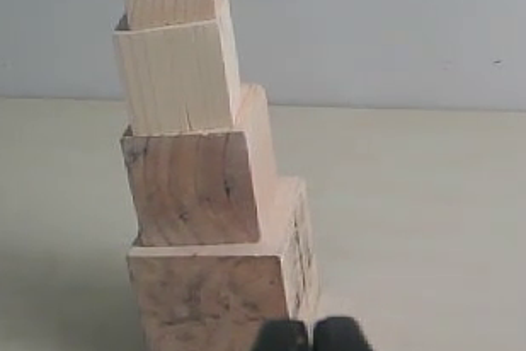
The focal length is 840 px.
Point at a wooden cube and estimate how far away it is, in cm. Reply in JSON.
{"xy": [206, 299], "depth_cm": 41.0}
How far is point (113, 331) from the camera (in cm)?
48.6
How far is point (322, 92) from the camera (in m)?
0.746
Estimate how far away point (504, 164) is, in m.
0.613
